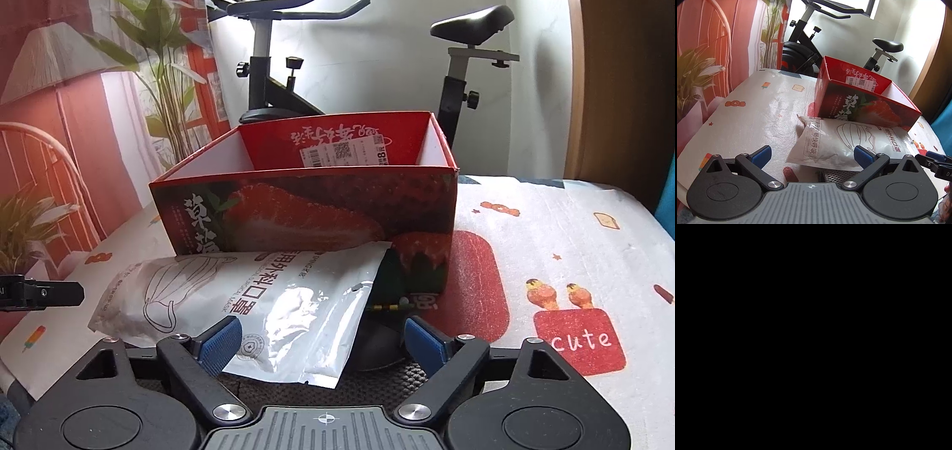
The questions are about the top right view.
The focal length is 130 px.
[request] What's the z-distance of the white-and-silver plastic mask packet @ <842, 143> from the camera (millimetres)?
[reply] 216
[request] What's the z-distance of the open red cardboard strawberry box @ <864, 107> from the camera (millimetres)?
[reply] 279
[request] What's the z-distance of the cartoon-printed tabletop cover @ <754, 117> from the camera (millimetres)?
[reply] 295
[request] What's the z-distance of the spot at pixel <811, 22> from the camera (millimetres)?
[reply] 923
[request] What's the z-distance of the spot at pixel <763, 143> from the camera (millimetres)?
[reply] 247
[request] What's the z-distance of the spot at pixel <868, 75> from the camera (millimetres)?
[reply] 449
